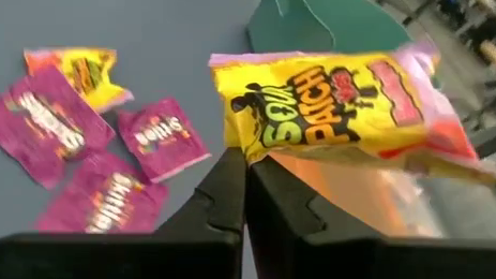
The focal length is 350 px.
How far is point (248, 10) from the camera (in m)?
0.577
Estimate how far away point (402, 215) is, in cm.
43.7
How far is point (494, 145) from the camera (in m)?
2.138
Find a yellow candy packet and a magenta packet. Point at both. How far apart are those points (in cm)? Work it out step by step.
Yellow candy packet: at (328, 107), depth ≈ 9.8 cm
Magenta packet: at (40, 119), depth ≈ 26.1 cm
Gap in the image plane ≈ 16.3 cm
Depth gap = 26.1 - 9.8 = 16.3 cm
Distance = √(gap in the image plane² + depth gap²) = √(16.3² + 16.3²) = 23.1 cm
